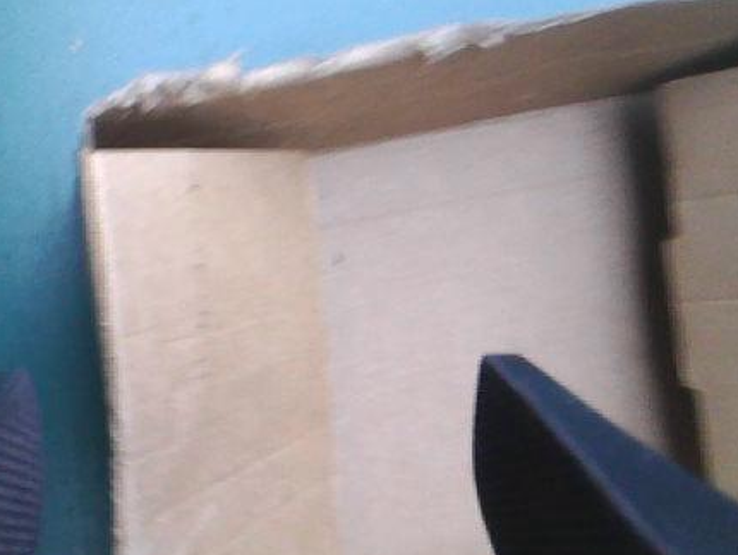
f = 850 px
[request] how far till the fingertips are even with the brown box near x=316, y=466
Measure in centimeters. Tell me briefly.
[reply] That'd be 12.4 cm.
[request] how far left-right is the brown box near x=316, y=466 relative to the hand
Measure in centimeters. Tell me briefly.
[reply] From here, 2.2 cm right.
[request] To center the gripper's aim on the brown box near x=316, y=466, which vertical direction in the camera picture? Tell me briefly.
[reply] Move the hand down.
